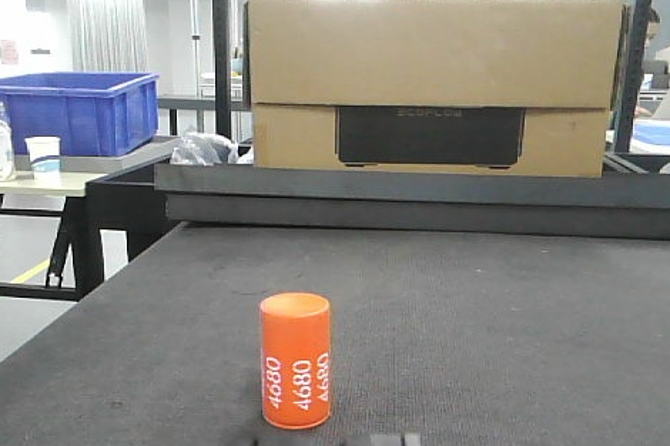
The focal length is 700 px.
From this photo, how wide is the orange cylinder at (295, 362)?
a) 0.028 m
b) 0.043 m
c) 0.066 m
b
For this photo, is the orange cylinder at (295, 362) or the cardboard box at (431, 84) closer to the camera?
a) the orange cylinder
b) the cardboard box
a
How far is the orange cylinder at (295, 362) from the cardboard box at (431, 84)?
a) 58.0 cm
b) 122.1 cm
a
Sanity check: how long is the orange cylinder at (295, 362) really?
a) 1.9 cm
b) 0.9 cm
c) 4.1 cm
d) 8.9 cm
d
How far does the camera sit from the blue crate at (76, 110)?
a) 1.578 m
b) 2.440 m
a
